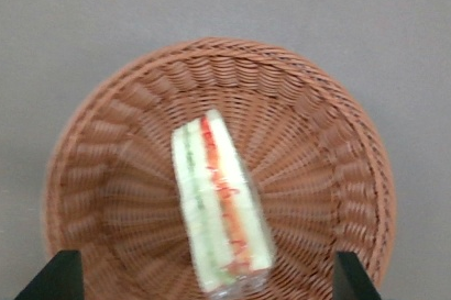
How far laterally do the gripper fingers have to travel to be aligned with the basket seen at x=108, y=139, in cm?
left by 10.5 cm
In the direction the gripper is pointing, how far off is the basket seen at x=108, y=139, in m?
0.214 m
